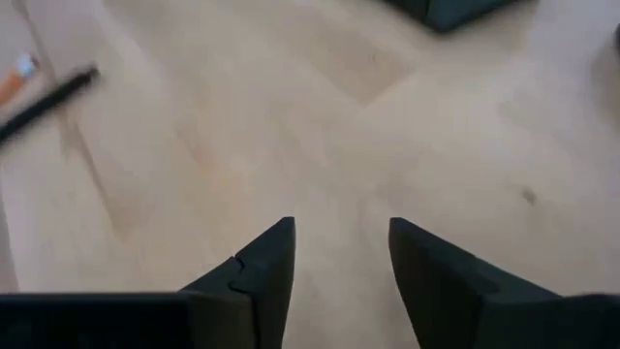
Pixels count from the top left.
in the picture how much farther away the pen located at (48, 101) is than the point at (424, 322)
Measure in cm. Just about 13.2cm.
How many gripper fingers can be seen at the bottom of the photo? There are two gripper fingers at the bottom.
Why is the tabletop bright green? It isn't green; it's pale wood.
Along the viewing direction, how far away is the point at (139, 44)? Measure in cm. It's 25.2cm away.
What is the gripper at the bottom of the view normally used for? It is normally used for grasping and holding objects.
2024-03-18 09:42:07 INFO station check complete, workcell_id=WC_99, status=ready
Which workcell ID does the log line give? The log line gives the workcell ID as WC_99.
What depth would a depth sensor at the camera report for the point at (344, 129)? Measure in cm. Approximately 17.6cm.
